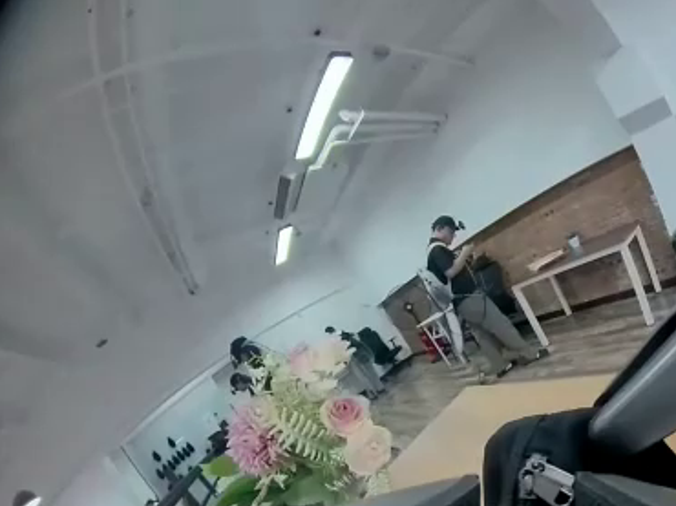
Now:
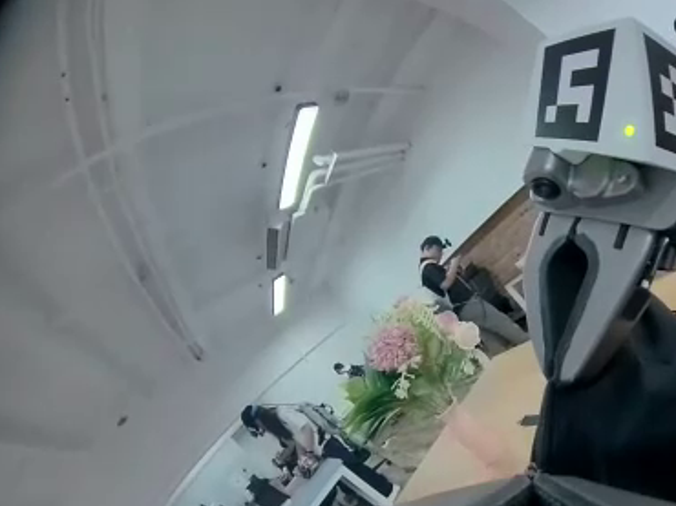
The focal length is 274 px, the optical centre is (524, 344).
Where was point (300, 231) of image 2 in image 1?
[315, 184]
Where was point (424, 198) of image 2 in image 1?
[449, 175]
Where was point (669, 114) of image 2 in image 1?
moved
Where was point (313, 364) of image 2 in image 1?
[306, 321]
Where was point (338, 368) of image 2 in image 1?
[329, 331]
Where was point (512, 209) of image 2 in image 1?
[538, 207]
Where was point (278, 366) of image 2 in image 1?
[271, 315]
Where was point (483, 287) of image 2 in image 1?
[490, 282]
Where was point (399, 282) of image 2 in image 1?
[408, 257]
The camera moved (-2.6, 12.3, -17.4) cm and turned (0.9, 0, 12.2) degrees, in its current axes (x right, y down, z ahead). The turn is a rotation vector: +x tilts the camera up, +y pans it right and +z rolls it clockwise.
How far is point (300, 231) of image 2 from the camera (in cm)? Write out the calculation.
In image 1: (315, 184)
Lens distortion: too large to triangulate
Depth ≈ 289.5 cm
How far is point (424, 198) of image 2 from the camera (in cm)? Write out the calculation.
In image 1: (449, 175)
Lens distortion: too large to triangulate
Depth ≈ 319.4 cm
